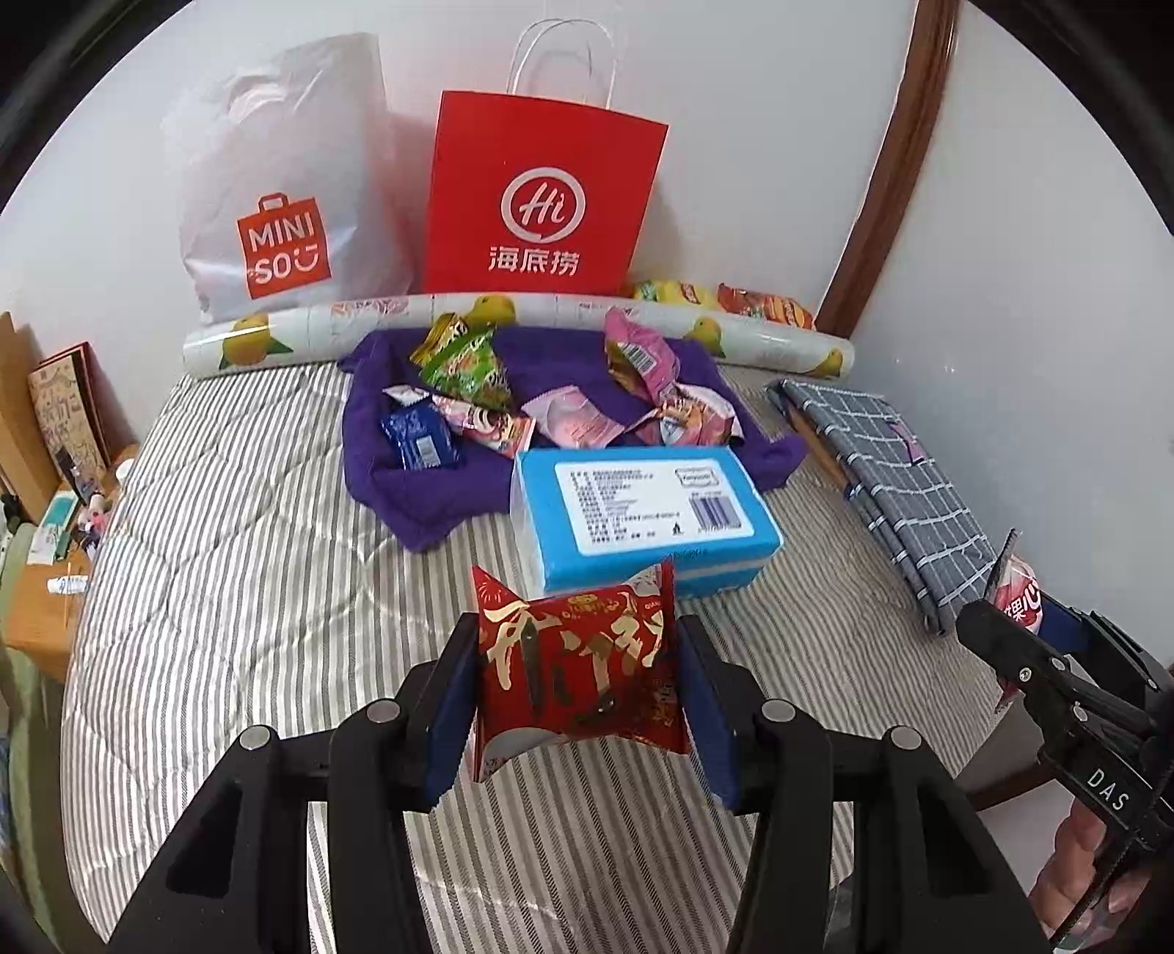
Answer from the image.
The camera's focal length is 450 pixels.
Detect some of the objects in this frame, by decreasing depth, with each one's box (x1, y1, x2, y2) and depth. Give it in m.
- gray plaid folded cloth: [770, 378, 996, 634], 0.390 m
- pink snack packet: [604, 307, 679, 404], 0.382 m
- red paper bag: [424, 91, 668, 294], 0.361 m
- pink snack packet: [522, 385, 624, 449], 0.356 m
- yellow snack packet: [409, 313, 470, 368], 0.356 m
- white patterned roll: [183, 293, 854, 378], 0.352 m
- pink snack packet: [630, 383, 744, 446], 0.343 m
- pink snack packet: [384, 385, 536, 459], 0.337 m
- green snack packet: [420, 329, 512, 411], 0.321 m
- dark blue snack packet: [381, 401, 462, 470], 0.301 m
- purple cloth: [340, 327, 806, 552], 0.266 m
- blue tissue pack: [511, 447, 784, 599], 0.240 m

